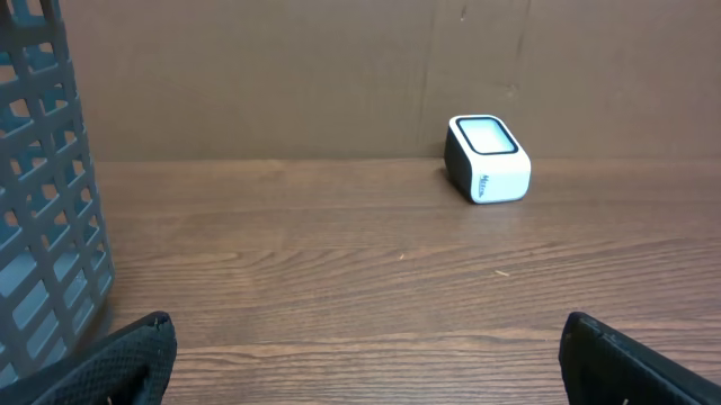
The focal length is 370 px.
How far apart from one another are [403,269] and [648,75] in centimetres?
56.7

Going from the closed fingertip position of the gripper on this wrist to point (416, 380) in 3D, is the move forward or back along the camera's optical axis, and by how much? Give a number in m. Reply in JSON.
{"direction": "forward", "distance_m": 0.175}

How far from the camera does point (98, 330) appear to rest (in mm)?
293

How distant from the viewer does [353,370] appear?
0.276 meters

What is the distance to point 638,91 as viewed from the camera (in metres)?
0.619

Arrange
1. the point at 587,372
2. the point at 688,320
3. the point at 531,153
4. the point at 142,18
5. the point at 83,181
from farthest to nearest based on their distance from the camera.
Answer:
the point at 531,153, the point at 142,18, the point at 688,320, the point at 83,181, the point at 587,372

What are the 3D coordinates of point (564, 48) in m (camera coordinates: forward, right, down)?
(0.576, 0.321, -0.246)

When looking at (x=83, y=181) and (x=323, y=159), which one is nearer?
(x=83, y=181)

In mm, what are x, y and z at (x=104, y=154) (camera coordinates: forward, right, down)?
(609, -435, -82)

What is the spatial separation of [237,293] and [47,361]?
0.143 metres

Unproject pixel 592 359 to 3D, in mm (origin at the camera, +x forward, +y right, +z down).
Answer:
(75, 47, 32)

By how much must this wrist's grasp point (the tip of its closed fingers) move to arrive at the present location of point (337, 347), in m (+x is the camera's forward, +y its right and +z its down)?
(0.199, -0.020, 0.082)

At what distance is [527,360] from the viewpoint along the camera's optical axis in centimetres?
28.8

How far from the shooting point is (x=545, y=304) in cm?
34.3

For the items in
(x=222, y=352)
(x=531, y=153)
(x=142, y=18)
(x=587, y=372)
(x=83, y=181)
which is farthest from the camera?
(x=531, y=153)

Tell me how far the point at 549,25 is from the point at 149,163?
26.22 inches

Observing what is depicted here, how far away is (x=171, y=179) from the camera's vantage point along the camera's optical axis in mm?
541

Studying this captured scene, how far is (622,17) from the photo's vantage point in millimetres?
559

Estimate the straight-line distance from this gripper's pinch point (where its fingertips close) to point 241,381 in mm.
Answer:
214

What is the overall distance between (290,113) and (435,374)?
458 millimetres

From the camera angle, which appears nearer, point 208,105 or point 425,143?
point 208,105

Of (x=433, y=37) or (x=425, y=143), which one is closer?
(x=433, y=37)

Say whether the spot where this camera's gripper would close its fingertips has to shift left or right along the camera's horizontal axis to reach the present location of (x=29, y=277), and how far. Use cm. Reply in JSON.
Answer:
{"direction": "left", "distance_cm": 18.7}

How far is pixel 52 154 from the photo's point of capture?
0.218 meters

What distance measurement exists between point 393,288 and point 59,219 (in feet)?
0.878

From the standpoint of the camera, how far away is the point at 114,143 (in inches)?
23.66

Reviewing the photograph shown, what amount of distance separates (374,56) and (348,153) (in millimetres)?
163
